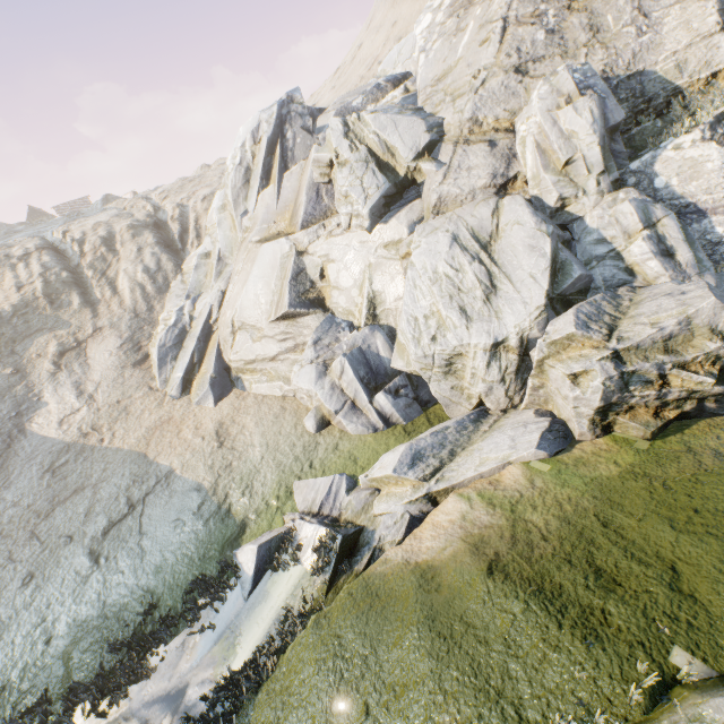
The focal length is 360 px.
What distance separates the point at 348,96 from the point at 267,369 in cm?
1427

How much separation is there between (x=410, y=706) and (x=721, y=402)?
25.2 ft

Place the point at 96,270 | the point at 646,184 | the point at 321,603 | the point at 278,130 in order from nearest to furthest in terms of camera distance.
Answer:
the point at 321,603
the point at 646,184
the point at 278,130
the point at 96,270

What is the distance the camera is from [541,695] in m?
4.38

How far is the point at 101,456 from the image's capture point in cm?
1484

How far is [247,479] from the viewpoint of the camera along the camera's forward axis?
1182 cm

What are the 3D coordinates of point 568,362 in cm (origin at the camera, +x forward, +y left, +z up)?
(764, -436, -1)

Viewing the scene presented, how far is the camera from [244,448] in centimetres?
1309

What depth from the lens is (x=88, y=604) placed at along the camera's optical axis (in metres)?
9.85

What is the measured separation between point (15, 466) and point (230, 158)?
1979 cm

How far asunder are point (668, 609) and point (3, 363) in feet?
93.7

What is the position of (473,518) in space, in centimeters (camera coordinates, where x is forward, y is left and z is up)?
(738, -227, -319)

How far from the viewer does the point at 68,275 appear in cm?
2564

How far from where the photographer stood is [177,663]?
7.83m

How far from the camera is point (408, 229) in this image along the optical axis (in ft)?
44.5

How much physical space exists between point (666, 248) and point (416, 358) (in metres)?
6.77

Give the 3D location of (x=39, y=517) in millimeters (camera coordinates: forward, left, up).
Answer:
(12992, 11591, -5583)

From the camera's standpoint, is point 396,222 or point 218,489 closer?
point 218,489

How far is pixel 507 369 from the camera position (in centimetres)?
938

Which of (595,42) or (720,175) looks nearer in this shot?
(720,175)

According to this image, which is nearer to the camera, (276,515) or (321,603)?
(321,603)

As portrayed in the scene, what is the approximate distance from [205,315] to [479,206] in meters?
14.1

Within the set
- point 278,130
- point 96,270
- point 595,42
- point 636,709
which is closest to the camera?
point 636,709
